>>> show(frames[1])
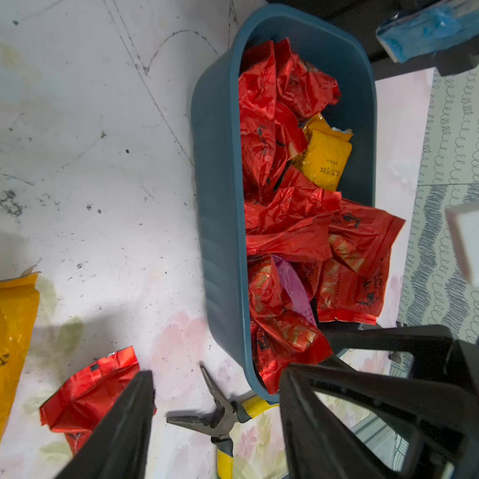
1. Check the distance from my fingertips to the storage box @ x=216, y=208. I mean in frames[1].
0.104 m
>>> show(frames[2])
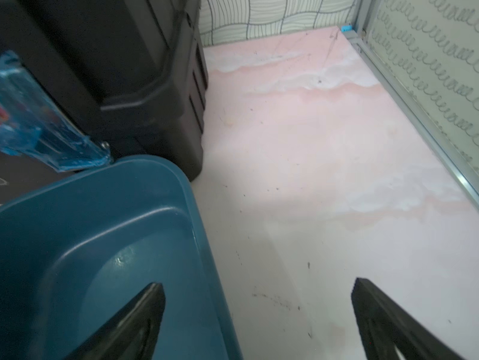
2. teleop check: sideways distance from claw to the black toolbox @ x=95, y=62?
left: 0.084 m
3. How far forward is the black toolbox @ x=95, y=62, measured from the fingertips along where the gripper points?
0.055 m
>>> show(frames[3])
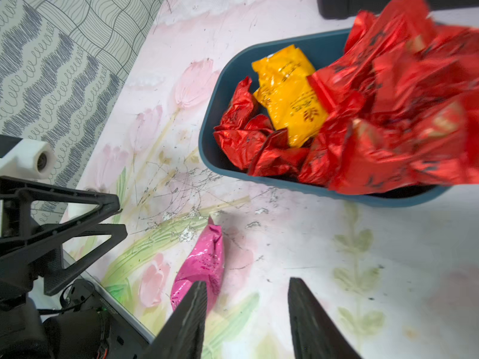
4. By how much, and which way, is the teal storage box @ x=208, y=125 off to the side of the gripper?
left: 0.049 m
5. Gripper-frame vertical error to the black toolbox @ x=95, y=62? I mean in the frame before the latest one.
up: 0.090 m
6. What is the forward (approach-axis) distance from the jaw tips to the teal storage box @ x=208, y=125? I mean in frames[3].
0.193 m
